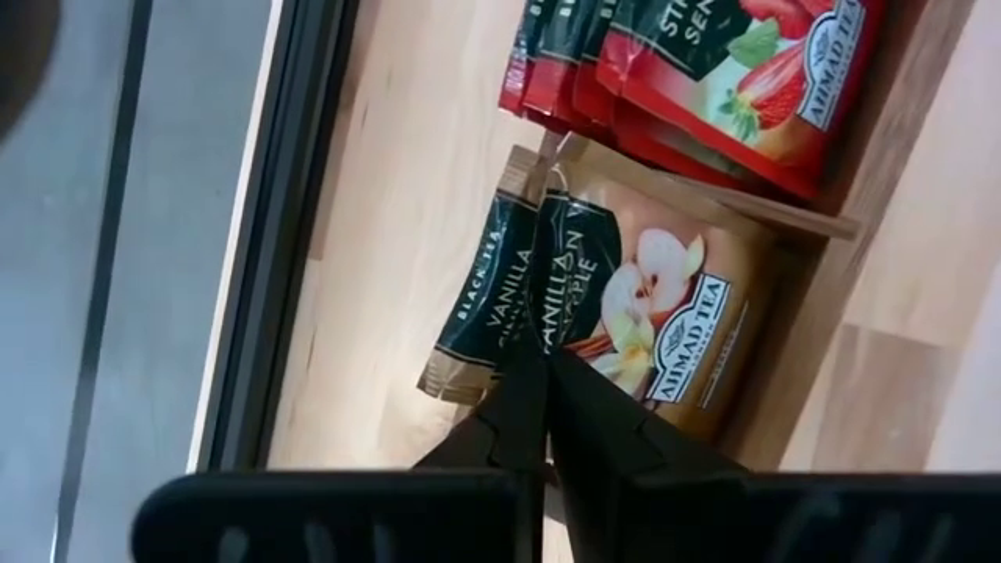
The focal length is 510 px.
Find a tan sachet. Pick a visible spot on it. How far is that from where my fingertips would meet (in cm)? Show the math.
Where the fingertips would meet: at (550, 376), depth: about 11.0 cm
Tan sachet: at (488, 310), depth: about 11.6 cm
Ahead = object depth - fingertip depth = 11.6 - 11.0 = 0.6 cm
Right of the fingertips: about -1.4 cm
Down from the fingertips: about -1.4 cm
Distance = sqrt(ahead^2 + right^2 + down^2) = sqrt(0.6^2 + (-1.4)^2 + (-1.4)^2) = 2.1 cm
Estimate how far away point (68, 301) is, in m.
1.582
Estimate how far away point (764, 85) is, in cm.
11.2
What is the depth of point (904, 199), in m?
0.145
